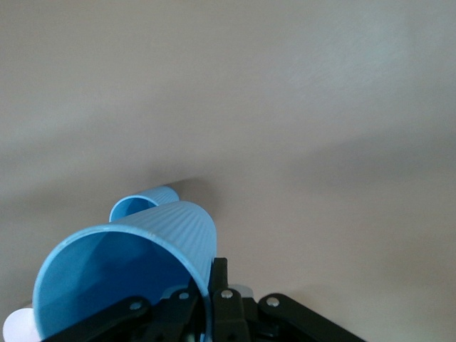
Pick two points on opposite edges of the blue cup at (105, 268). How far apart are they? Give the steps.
True size ≈ 7.7 cm
Edges: (40, 268), (210, 270)
Size in pixels = √((210 − 40)² + (270 − 268)²) = 170 px
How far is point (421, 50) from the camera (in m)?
0.391
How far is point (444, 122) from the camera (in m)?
0.408
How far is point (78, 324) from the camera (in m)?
0.098
